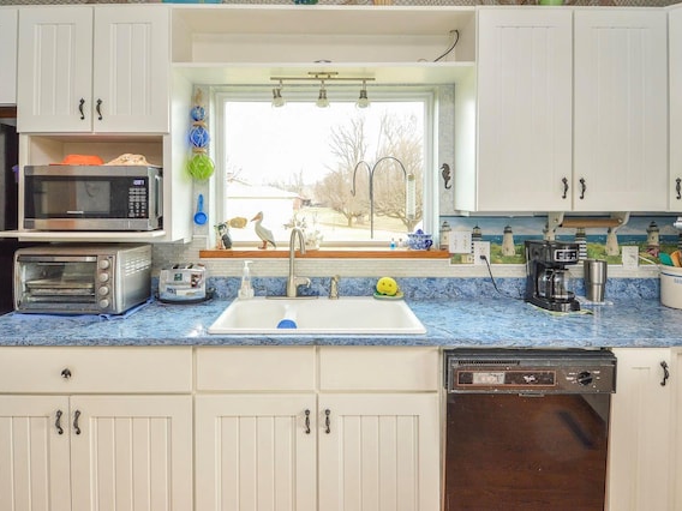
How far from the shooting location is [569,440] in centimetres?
162

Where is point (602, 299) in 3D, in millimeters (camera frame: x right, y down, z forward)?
(1217, 204, 2205)

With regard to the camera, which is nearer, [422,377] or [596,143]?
[422,377]

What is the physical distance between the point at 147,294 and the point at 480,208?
1558 mm

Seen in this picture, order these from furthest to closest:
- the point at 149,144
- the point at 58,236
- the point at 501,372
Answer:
the point at 149,144 > the point at 58,236 > the point at 501,372

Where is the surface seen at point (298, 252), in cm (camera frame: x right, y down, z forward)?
(-21, -1, 233)

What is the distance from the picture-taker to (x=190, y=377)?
167cm

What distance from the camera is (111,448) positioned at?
5.48 ft

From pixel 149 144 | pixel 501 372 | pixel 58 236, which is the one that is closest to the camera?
pixel 501 372

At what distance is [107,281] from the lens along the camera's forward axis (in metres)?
1.90

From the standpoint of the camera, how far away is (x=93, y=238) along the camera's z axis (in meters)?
1.94

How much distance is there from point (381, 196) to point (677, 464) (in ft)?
5.43

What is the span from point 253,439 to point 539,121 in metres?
1.70

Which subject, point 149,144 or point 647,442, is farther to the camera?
point 149,144

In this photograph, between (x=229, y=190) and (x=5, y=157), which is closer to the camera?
(x=5, y=157)

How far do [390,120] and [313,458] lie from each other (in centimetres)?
166

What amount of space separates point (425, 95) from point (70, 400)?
6.78 ft

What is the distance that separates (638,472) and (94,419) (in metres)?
1.92

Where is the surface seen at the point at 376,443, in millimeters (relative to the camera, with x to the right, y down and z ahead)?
(125, 665, 1671)

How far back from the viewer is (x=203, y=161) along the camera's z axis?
2219mm

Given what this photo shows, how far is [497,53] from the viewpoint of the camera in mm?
1973

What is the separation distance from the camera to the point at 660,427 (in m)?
1.66

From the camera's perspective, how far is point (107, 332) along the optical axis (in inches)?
67.0
